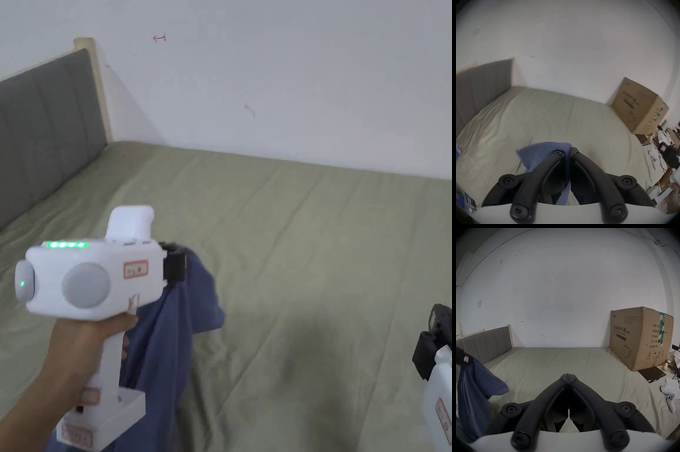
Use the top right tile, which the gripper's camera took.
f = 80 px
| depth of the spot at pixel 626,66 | 85 centimeters |
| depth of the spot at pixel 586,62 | 87 centimeters |
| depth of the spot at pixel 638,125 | 66 centimeters |
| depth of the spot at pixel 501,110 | 51 centimeters |
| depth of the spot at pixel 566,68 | 91 centimeters |
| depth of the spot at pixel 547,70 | 91 centimeters |
